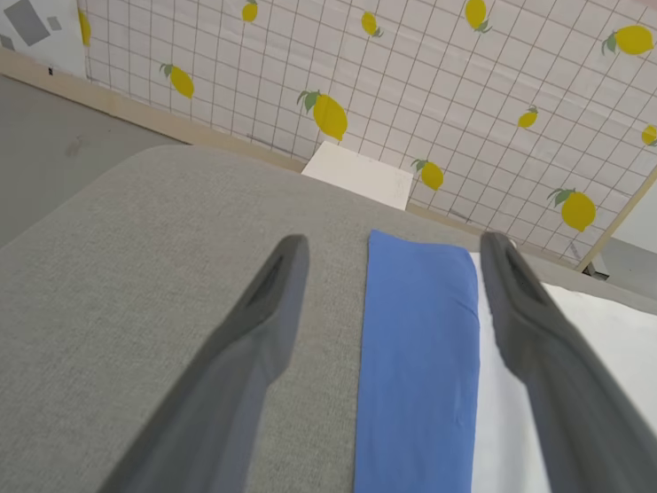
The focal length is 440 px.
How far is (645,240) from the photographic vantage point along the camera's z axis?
3.441ft

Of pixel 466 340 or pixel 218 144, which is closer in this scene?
pixel 466 340

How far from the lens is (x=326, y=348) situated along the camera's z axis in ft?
1.012

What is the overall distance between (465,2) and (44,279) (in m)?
0.736

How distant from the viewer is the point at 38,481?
0.735 ft

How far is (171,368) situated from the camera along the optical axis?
0.279 m

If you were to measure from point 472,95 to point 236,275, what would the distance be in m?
0.658

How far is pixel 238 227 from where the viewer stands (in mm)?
383

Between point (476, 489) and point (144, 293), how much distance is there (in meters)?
0.247

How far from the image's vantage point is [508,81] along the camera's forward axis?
2.529 ft

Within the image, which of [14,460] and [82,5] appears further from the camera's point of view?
[82,5]

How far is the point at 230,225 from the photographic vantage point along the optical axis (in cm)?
38.3

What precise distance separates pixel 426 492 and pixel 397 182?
2.355ft

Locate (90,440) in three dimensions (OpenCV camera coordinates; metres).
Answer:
(-0.122, 0.099, 0.241)

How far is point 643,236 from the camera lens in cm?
104.5

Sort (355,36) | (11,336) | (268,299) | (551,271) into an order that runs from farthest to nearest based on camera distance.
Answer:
1. (355,36)
2. (551,271)
3. (11,336)
4. (268,299)

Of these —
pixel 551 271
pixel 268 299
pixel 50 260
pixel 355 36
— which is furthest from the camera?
pixel 355 36

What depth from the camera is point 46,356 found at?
0.890ft

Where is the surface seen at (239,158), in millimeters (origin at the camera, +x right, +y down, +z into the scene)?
(-98, -99, 488)

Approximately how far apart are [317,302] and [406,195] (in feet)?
1.907

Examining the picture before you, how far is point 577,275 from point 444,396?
0.885ft

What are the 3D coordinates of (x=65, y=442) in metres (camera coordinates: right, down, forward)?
(-0.134, 0.099, 0.239)
